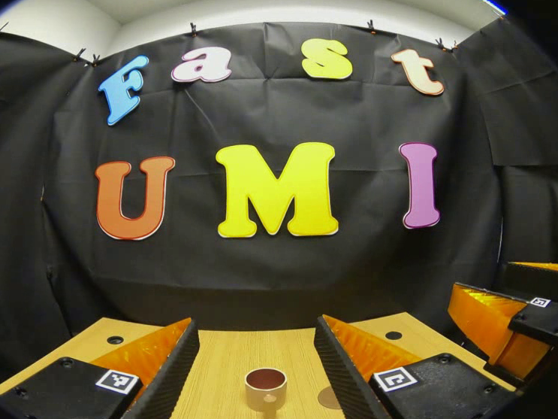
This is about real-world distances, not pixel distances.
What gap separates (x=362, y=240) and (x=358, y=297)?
198mm

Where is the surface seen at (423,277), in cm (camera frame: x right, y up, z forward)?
(47.8, -24.0, 65.8)

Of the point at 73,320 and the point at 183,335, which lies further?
the point at 73,320

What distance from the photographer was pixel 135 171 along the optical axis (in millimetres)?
620

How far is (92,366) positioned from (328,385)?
0.487 m

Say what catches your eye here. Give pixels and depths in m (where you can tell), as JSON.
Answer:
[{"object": "cream cup", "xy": [265, 388]}, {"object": "round brown coaster", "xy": [327, 397], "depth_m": 0.318}]

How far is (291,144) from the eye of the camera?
0.662 meters

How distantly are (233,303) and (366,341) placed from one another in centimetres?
57.4

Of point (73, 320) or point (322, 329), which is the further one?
point (73, 320)

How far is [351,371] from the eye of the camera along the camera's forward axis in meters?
0.076

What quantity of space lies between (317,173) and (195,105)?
0.438m

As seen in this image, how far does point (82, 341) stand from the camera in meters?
0.388

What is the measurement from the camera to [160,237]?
606mm

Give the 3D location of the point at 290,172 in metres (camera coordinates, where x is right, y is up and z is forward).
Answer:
(0.032, 0.115, 0.654)

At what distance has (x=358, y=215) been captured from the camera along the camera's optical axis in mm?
657

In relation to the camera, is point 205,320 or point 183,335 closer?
point 183,335

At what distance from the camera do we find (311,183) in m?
0.656

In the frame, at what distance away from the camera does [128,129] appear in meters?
0.630
